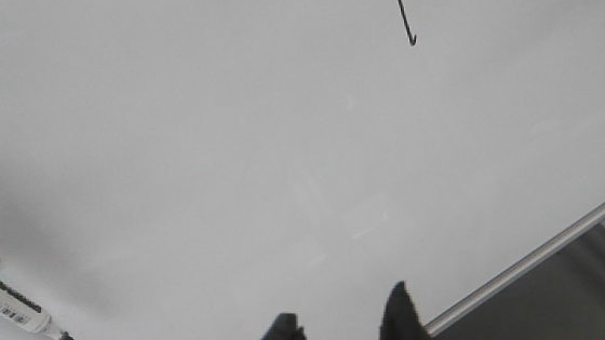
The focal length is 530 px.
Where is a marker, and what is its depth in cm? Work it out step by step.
Location: (23, 312)
Endpoints: (26, 329), (40, 307)
Apparent span = √((40 - 26)² + (329 - 307)²) = 26 px
True span ≈ 1.4 cm
Depth = focal length × true span / apparent span = 530 × 1.4 / 26 = 28.5 cm
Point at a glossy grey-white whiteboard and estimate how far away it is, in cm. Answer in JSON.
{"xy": [222, 162], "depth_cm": 34.0}
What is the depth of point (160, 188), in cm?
32.8
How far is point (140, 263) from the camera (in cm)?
34.0
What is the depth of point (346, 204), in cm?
39.1
